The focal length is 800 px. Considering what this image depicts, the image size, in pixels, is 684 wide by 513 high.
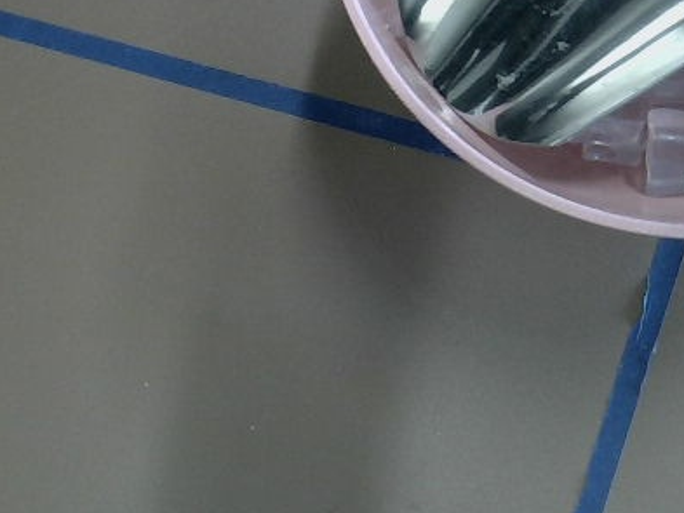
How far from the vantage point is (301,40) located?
313 mm

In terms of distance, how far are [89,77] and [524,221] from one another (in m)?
0.182

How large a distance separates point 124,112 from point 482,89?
0.151 metres

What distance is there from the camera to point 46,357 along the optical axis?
0.330 metres

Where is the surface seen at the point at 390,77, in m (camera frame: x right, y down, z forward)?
(0.013, -0.048, 0.217)

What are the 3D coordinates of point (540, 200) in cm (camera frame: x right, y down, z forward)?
(5.2, -1.5, 21.3)

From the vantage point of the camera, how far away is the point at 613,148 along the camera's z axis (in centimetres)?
25.5

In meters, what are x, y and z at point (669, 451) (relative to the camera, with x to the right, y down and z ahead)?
(0.123, 0.073, 0.303)

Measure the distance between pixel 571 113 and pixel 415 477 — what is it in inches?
6.14

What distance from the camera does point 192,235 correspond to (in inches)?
12.63

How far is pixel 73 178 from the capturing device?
0.325 meters

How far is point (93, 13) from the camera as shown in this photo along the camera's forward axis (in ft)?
1.054

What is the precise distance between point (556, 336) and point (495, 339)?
0.075 ft

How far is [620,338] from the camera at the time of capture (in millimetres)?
304

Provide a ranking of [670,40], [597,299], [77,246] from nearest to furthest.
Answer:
[670,40]
[597,299]
[77,246]

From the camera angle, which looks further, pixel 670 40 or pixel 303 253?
pixel 303 253

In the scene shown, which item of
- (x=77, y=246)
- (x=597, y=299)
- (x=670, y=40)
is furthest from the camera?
(x=77, y=246)

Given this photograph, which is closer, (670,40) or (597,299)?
(670,40)

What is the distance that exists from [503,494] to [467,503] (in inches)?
0.57

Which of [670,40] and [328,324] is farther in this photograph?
[328,324]

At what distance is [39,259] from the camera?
0.329 m

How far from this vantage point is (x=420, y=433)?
12.36 inches

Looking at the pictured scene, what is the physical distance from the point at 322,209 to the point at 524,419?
112mm
